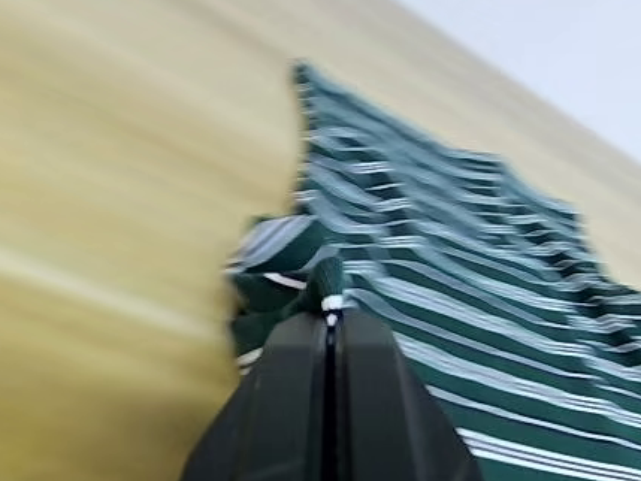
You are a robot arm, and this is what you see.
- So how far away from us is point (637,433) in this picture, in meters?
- 0.207 m.
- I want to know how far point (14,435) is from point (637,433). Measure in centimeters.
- Around 24.7 cm, point to point.
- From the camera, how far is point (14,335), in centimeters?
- About 11.7 cm from the camera.
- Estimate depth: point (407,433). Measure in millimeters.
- That's 59 mm.
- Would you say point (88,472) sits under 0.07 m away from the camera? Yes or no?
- no
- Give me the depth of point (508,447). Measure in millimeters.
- 158 mm from the camera.
